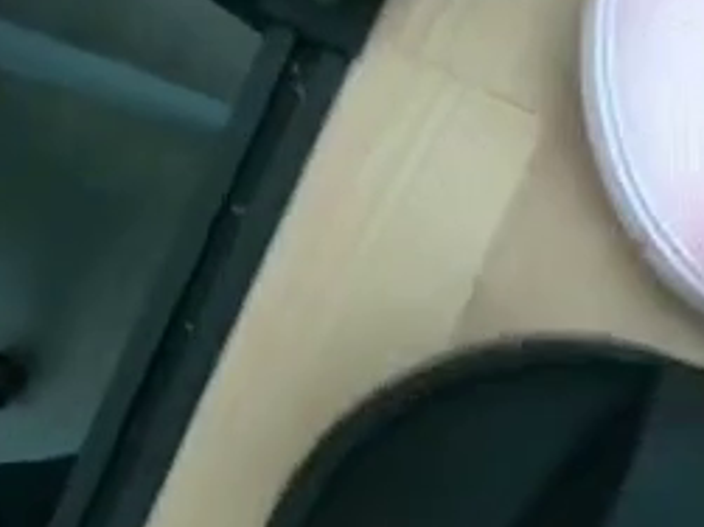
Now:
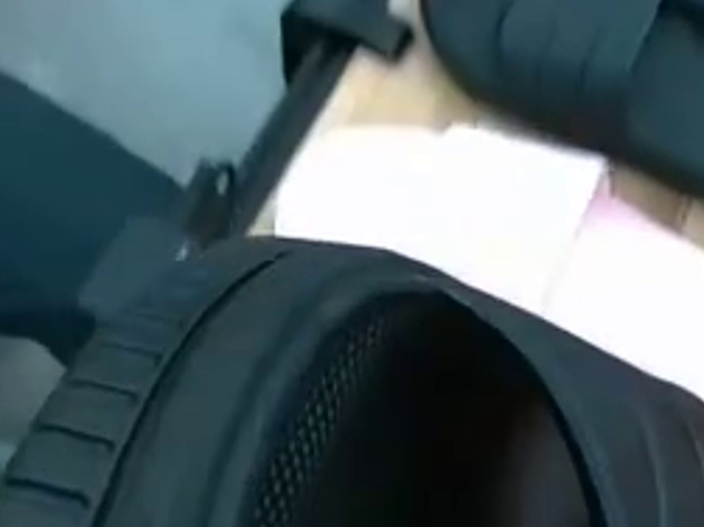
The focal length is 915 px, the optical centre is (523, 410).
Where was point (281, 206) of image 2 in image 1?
out of view
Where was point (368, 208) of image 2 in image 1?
out of view
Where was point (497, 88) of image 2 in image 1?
out of view
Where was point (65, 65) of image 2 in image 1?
out of view
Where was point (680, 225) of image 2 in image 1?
out of view
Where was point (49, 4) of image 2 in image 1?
out of view
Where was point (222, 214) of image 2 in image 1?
out of view
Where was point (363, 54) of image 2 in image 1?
out of view
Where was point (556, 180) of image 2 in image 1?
out of view
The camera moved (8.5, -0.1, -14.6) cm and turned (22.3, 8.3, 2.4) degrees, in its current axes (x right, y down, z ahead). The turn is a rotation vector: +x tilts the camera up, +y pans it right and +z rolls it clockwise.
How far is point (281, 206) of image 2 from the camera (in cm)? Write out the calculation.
Match in image 1: out of view, so can't triangulate
Depth by eye ≈ 37.3 cm
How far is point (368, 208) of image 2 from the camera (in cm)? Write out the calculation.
Match in image 1: out of view, so can't triangulate
Depth by eye ≈ 37.6 cm
